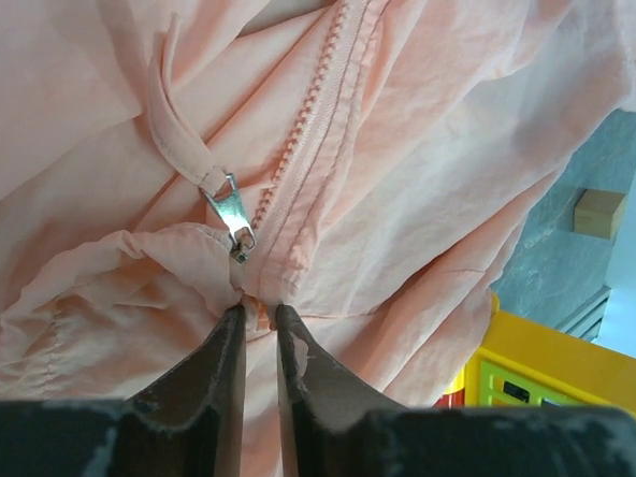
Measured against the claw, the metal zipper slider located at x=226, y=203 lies left.
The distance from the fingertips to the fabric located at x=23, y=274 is 0.069 metres.
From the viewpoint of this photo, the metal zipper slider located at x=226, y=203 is 0.147 metres away.
